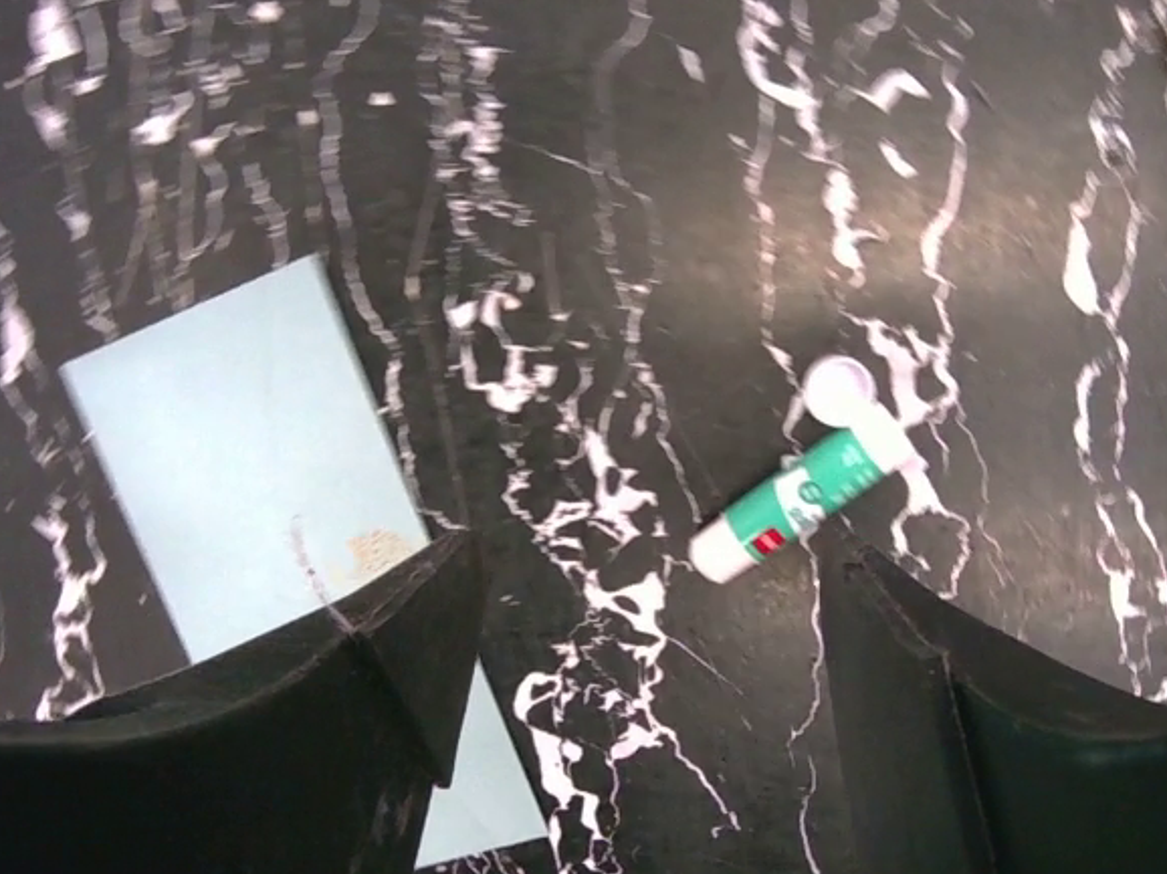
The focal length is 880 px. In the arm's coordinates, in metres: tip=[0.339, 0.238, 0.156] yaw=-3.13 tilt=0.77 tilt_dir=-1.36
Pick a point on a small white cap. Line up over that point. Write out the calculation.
Small white cap: at (838, 390)
Going straight down, the gripper lands at: (746, 453)
Offset right in the picture ≈ 0.029 m
Offset up in the picture ≈ 0.022 m
Picture right, in the arm's axes = (cos(yaw), sin(yaw)) = (cos(-3.13), sin(-3.13)) = (-1.000, -0.012)
Picture up, in the arm's axes = (-sin(yaw), cos(yaw)) = (0.012, -1.000)
Move = offset right × picture right + offset up × picture up = 0.029 × (-1.000, -0.012) + 0.022 × (0.012, -1.000) = (-0.029, -0.022) m
Target = tip + move = (0.339, 0.238) + (-0.029, -0.022) = (0.310, 0.216) m
Distance to move = √((-0.029)² + (-0.022)²) = 0.036 m
Lined up already (within 0.02 m)? 0.036 ≥ 0.02, so no
